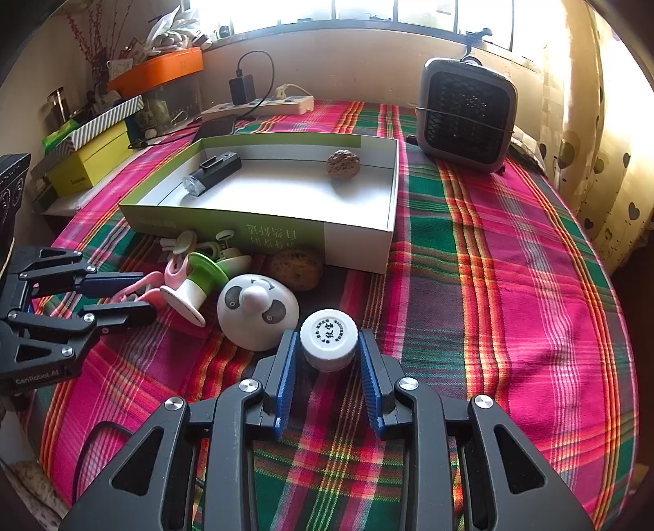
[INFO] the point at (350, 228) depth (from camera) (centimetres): 13.3
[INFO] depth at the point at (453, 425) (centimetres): 6.3
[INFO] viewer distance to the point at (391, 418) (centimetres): 6.7
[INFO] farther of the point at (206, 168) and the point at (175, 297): point at (206, 168)
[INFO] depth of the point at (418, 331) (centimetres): 12.9
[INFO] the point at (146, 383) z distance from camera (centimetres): 10.9
